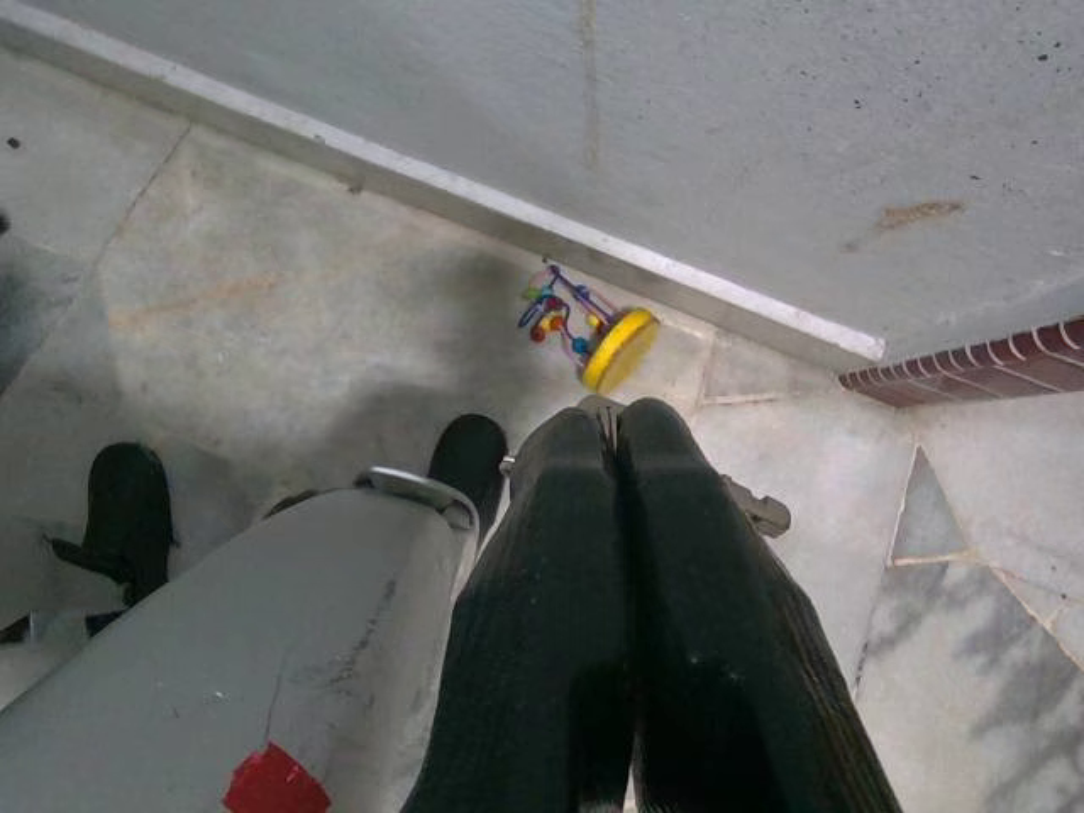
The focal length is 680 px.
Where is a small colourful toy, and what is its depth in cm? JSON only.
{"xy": [607, 354], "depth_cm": 56.8}
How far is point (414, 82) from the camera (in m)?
0.44
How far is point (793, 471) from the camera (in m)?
0.65
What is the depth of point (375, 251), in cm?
66.4
